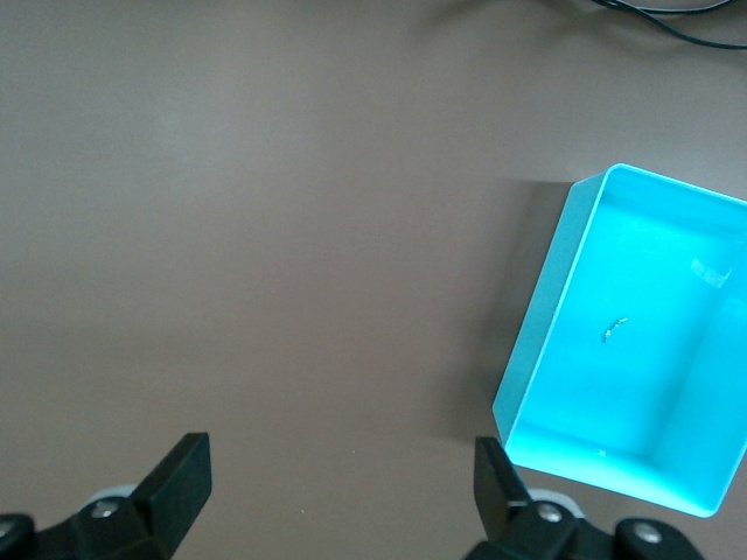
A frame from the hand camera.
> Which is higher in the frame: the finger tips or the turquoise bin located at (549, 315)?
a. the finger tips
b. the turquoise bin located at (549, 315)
b
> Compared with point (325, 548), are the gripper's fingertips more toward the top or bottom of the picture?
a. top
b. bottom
a
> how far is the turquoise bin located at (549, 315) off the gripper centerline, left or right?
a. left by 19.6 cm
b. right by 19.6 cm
b
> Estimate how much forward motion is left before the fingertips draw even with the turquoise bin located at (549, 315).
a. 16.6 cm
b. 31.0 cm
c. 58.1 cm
b
